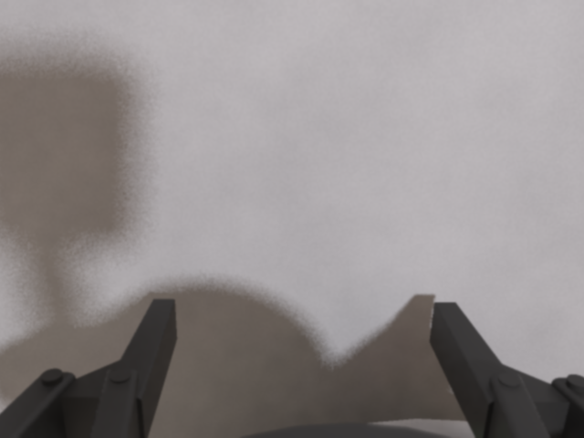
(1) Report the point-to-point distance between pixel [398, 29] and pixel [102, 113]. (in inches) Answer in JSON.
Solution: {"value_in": 3.2}
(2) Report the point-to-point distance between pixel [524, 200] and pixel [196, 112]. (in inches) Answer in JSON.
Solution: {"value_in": 3.8}
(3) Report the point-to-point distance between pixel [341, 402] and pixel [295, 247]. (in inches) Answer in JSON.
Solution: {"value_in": 2.4}
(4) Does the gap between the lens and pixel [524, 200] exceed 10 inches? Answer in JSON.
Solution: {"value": false}
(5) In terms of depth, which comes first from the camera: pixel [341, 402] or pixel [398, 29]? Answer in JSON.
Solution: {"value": "pixel [398, 29]"}
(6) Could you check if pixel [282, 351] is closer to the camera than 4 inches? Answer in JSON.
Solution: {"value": false}
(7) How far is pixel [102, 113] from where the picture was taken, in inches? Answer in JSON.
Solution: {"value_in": 5.9}
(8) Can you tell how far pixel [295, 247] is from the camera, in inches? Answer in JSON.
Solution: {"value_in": 6.6}
